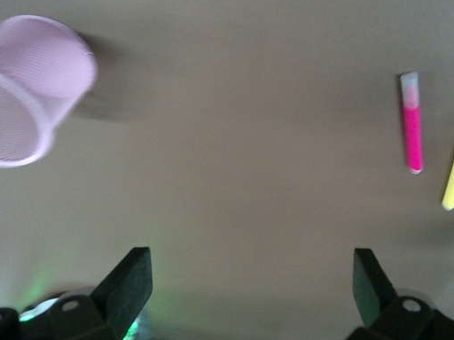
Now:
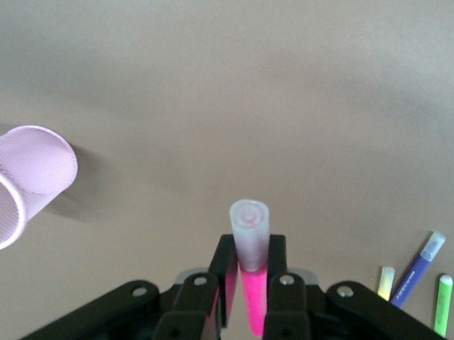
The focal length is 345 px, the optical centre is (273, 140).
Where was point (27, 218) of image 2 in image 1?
[52, 126]
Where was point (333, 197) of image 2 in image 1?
[404, 48]
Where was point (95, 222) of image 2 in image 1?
[134, 121]
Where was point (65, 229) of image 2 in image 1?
[105, 133]
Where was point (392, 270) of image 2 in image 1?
out of view
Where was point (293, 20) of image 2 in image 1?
out of view
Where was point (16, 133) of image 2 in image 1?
[11, 26]
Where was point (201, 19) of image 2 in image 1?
out of view
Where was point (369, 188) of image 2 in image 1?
[450, 29]
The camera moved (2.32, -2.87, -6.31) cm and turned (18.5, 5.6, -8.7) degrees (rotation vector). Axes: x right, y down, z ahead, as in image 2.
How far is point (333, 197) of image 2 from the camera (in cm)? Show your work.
Match in image 1: (404, 48)
Lens distortion: small
Without the rotation = (404, 48) rotated by (-18.5, -5.6, 8.7) degrees = (367, 179)
Shift in x = 367 - 333 = 34 px
Pixels from centre = 367 - 273 = 94 px
Depth = (focal length * move right - pixels from centre * move ahead) / shift = (345 * 2.32 - 94 * (-6.31)) / 34 = (800.4 - (-593.14)) / 34 = 1393.54 / 34 = 41.0 cm
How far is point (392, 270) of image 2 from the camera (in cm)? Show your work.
Match in image 1: out of view, so can't triangulate
Depth by eye: about 43.8 cm
